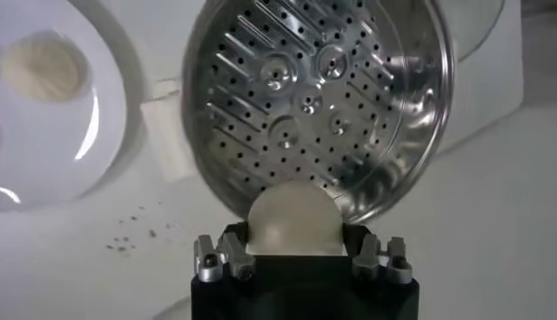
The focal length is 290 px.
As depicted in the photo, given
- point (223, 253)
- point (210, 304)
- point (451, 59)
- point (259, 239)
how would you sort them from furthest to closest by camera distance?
point (451, 59) → point (259, 239) → point (223, 253) → point (210, 304)

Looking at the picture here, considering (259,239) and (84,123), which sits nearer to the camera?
(259,239)

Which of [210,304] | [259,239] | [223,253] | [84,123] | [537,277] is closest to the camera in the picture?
[210,304]

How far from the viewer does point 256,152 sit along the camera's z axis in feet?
1.18

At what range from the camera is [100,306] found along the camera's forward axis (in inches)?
19.75

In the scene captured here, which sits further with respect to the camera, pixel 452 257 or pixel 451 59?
pixel 452 257

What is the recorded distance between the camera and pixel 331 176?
0.40m

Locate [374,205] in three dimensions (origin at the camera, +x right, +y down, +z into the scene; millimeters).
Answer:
(110, 50, 340)

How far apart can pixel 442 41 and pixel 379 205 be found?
7.58 inches

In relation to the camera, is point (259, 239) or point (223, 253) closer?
point (223, 253)

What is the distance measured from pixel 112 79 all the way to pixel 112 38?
0.06 metres

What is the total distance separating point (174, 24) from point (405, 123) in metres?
0.36

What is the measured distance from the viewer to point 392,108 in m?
0.39

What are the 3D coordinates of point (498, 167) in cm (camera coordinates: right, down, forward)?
(39.3, 0.7, 51.9)

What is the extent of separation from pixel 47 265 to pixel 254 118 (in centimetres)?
42.0

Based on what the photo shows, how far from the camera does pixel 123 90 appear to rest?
398 millimetres

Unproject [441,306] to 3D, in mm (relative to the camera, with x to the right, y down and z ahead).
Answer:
(205, 183, 366)

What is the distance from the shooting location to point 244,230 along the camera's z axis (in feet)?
0.74

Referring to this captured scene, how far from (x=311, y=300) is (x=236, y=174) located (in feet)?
0.80

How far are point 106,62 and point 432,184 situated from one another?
58.1cm

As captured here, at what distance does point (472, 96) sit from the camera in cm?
62.4

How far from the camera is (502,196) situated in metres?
0.46

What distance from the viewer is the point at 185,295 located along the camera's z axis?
21.47 inches
